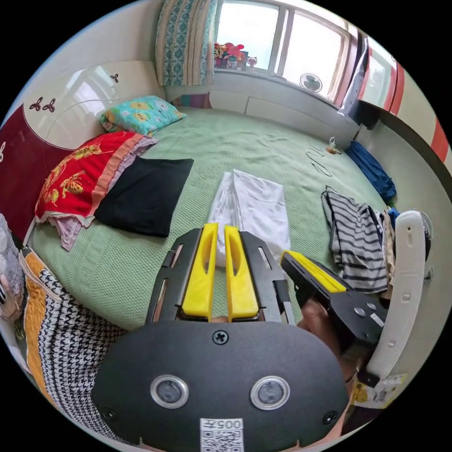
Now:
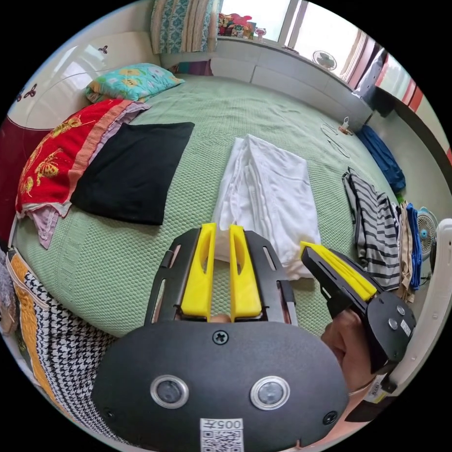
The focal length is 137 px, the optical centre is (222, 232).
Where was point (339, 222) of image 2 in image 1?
[315, 234]
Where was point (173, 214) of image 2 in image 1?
[176, 229]
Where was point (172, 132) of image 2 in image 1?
[176, 167]
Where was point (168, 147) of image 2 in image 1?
[173, 180]
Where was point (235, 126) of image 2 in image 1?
[225, 161]
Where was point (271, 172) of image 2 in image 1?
[250, 198]
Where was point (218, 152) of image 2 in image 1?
[211, 184]
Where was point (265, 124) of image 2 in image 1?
[251, 157]
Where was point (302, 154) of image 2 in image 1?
[281, 180]
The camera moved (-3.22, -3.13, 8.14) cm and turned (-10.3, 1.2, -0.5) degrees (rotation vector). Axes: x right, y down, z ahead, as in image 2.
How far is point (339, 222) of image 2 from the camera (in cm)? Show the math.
Match in image 1: (315, 234)
Lens distortion: too large to triangulate
Depth: about 26.8 cm
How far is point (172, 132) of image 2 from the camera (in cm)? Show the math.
Match in image 1: (176, 167)
Lens distortion: too large to triangulate
Depth: about 29.2 cm
